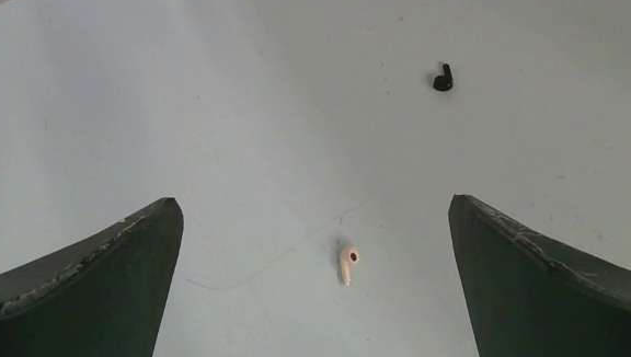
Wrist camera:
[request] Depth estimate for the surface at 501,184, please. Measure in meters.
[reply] From where the picture was taken, the surface at 501,184 is about 0.404 m away.
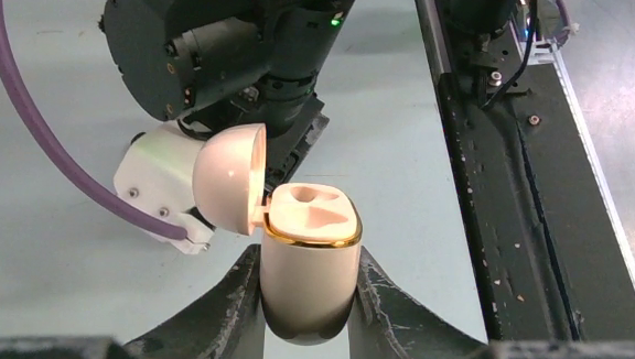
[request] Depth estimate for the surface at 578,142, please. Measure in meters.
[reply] From where the picture was taken, the surface at 578,142 is about 0.443 m away.
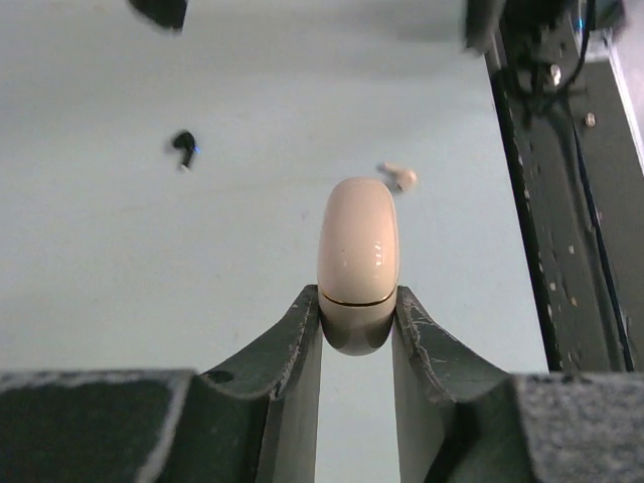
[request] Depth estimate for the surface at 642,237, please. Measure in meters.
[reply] From where the picture was taken, the surface at 642,237 is about 0.352 m away.
